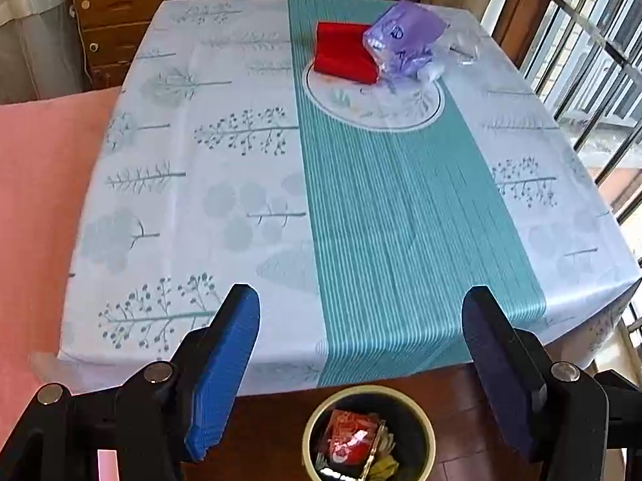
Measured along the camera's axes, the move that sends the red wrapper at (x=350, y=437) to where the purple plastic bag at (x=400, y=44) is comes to 3.3 inches right, 29.3 inches up and 4.2 inches back.
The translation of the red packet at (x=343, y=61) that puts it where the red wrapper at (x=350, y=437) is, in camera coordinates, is 0.3 inches right, 27.8 inches down and 5.0 inches forward.
